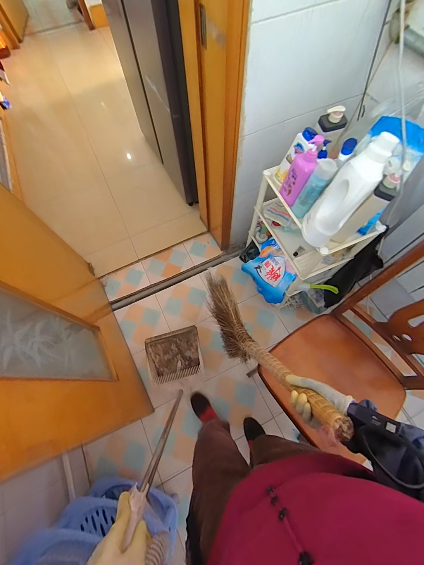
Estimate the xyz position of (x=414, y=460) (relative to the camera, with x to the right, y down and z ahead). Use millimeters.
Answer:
(279, 245, 323)

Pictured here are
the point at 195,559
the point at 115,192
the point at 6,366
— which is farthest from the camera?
the point at 115,192

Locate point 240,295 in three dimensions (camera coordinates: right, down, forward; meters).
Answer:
(0.169, 0.078, 1.417)

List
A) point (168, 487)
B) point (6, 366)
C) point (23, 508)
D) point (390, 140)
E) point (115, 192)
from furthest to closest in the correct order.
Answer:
point (115, 192) → point (168, 487) → point (23, 508) → point (390, 140) → point (6, 366)

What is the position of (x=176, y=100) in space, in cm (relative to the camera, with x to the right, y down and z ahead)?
(-15.7, -79.7, 103.0)

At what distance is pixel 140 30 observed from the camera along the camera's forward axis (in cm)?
102.6

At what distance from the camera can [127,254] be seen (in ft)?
4.894

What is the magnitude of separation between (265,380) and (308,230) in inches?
20.92

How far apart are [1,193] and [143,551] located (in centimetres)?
102.7

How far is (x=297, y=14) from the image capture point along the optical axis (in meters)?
0.644

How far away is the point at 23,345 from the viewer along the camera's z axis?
0.544 meters

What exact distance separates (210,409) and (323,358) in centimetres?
57.2

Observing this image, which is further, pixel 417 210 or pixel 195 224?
pixel 195 224

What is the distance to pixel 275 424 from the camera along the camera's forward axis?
44.40 inches

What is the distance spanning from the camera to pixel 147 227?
1.591 metres

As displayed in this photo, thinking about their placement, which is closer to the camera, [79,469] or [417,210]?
[417,210]

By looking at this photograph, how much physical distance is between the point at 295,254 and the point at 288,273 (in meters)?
0.130

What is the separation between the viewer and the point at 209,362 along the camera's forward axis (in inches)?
49.01

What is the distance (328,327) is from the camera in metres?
0.931

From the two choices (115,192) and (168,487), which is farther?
(115,192)

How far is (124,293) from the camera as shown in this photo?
144.0 cm

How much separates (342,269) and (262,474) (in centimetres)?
90.1

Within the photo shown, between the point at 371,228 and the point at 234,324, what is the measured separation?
0.591m
